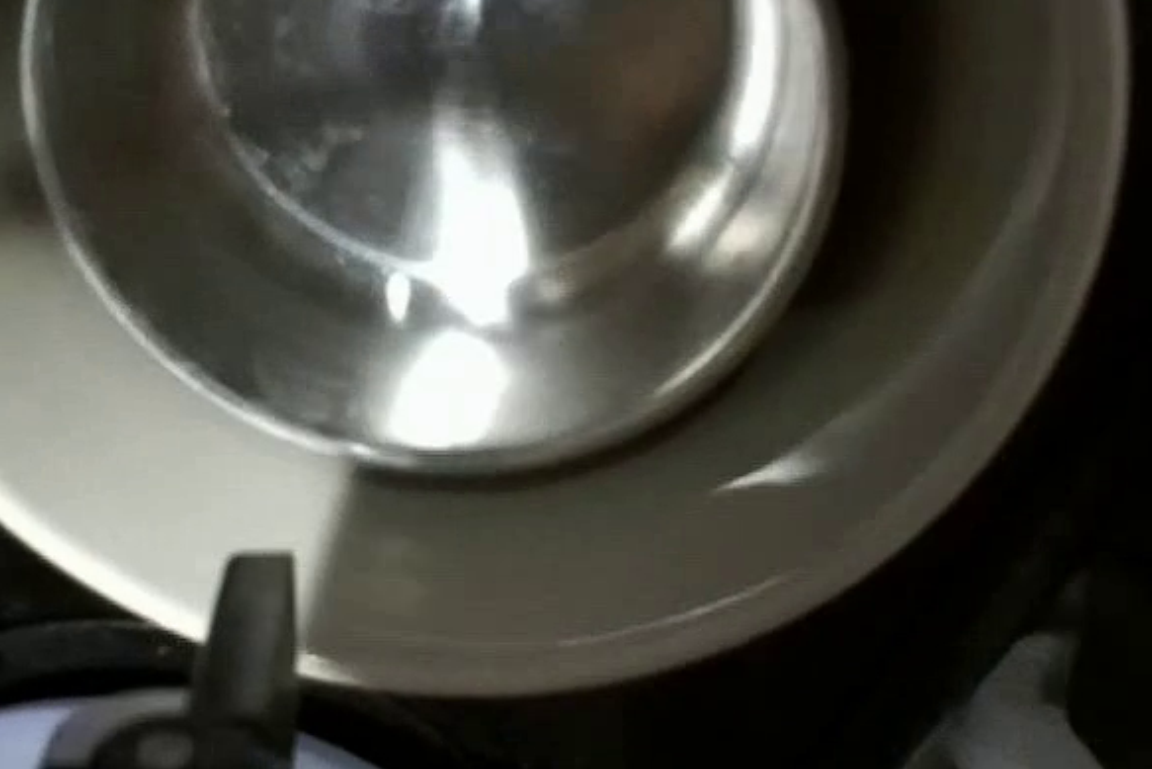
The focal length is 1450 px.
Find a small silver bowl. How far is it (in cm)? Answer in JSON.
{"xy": [431, 38], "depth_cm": 25.2}
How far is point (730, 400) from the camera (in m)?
0.259
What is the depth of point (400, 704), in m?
0.356
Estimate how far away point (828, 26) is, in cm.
23.3
